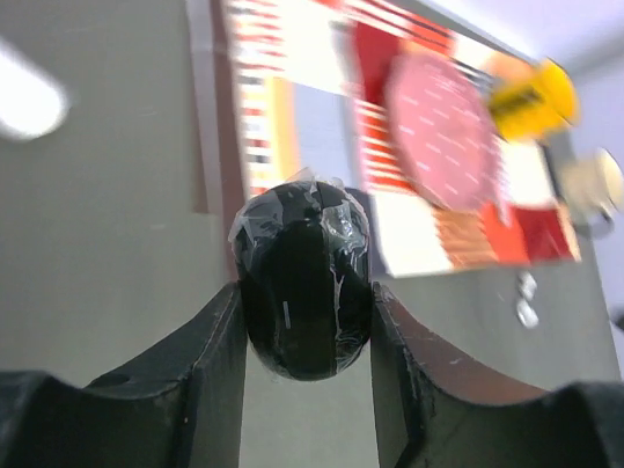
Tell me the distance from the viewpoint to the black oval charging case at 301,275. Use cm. The range from the camera to the black oval charging case at 301,275 is 12.2 cm.
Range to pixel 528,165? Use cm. In this image, the depth of pixel 528,165 is roughly 67.5 cm.
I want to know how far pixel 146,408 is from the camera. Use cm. Seen from the camera, pixel 146,408 lies at a depth of 5.6 cm.
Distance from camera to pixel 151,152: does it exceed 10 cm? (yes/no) Yes
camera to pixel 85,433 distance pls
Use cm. From the viewpoint of this photo, pixel 85,433 is 4.8 cm away.
